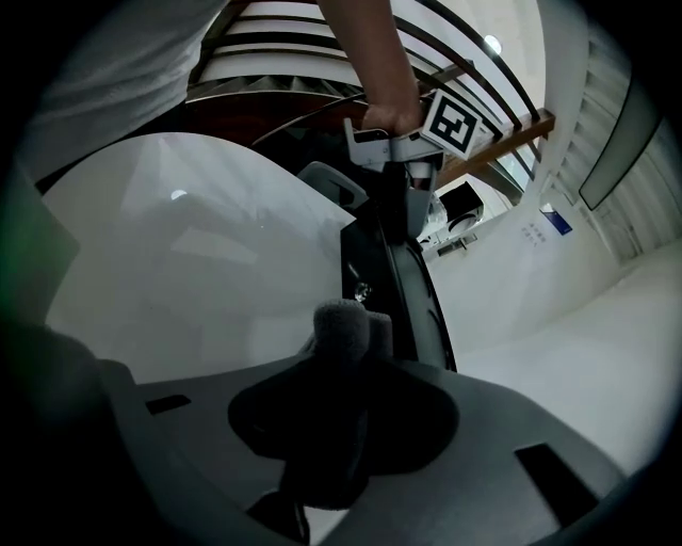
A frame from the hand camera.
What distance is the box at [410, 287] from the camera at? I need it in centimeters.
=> 17.0 cm
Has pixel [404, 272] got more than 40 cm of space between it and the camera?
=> nope
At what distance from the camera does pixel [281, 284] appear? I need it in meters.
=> 0.138 m
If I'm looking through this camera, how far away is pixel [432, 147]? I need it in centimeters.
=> 14.0 cm
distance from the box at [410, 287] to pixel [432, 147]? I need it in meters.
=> 0.163 m
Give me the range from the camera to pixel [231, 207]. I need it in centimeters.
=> 12.5 cm
